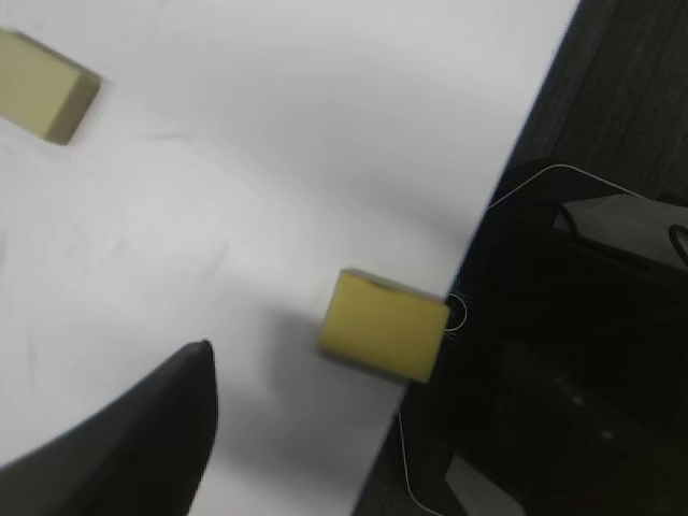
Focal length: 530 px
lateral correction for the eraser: Right: 0.9 cm
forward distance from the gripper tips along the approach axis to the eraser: 2.3 cm
